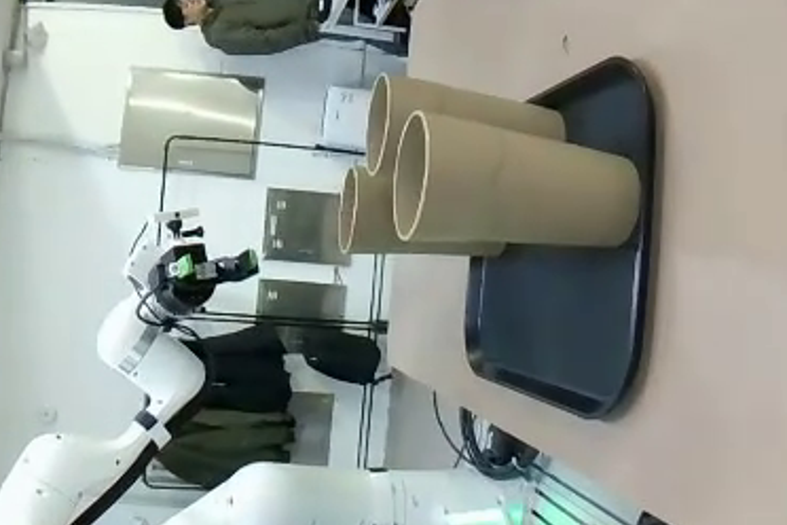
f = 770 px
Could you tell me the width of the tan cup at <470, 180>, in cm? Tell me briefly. Width-wise, the tan cup at <470, 180> comes in at 7.1 cm.
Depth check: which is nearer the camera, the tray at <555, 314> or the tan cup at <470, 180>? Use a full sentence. For the tray at <555, 314> versus the tan cup at <470, 180>, closer to the camera is the tan cup.
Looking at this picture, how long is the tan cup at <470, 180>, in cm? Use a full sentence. The true length of the tan cup at <470, 180>, not its pixel size, is 17.1 cm.
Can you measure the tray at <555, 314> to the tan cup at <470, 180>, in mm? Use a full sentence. Measured point to point, the tray at <555, 314> and the tan cup at <470, 180> are 208 mm apart.
